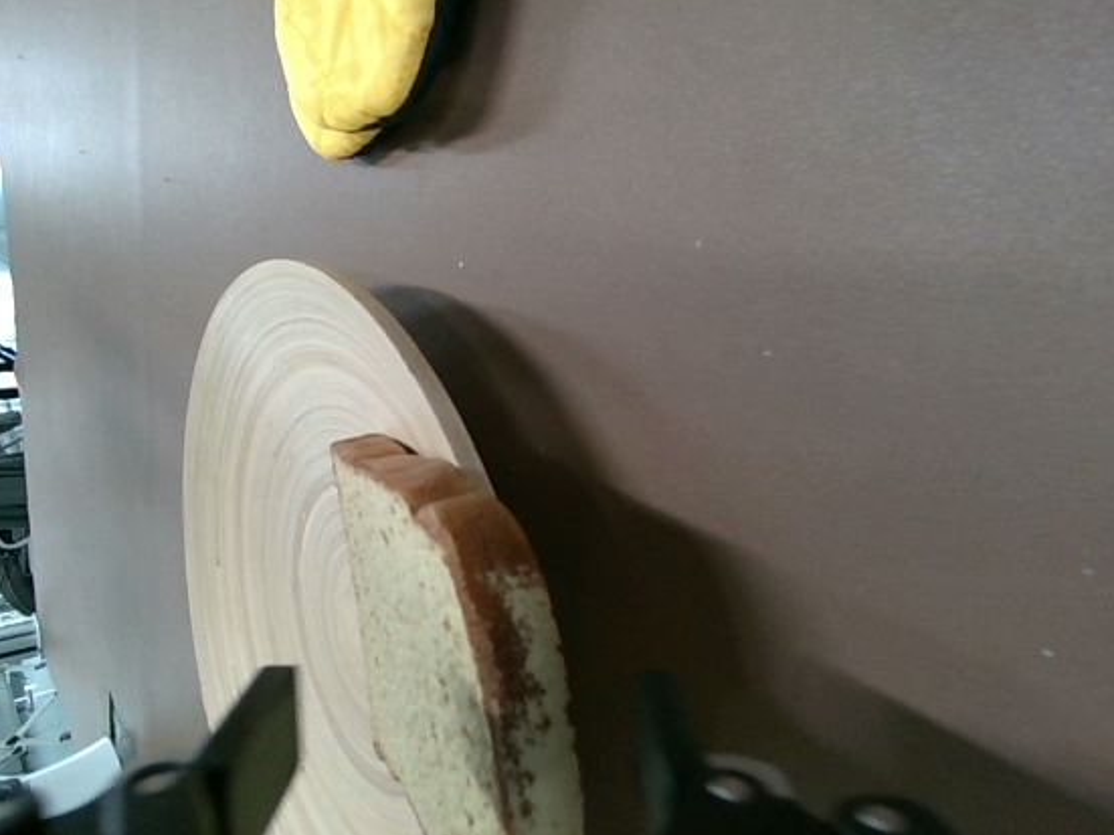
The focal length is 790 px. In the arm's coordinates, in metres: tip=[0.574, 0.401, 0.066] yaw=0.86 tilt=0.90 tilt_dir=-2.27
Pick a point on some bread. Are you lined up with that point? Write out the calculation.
Bread: pixel (455, 680)
Where the gripper would land, going straight down: (469, 702)
Offset right in the image ≈ -0.005 m
Offset up in the image ≈ 0.003 m
Image right, in the arm's axes = (cos(yaw), sin(yaw)) = (cos(0.86), sin(0.86)) = (0.652, 0.758)
Image up, in the arm's axes = (-sin(yaw), cos(yaw)) = (-0.758, 0.652)
Move = offset right × image right + offset up × image up = -0.005 × (0.652, 0.758) + 0.003 × (-0.758, 0.652) = (-0.006, -0.002) m
New position = tip + move = (0.574, 0.401) + (-0.006, -0.002) = (0.568, 0.399) m
Distance to move = √((-0.006)² + (-0.002)²) = 0.006 m
Lined up (within 0.02 m)? 0.006 < 0.02, so yes
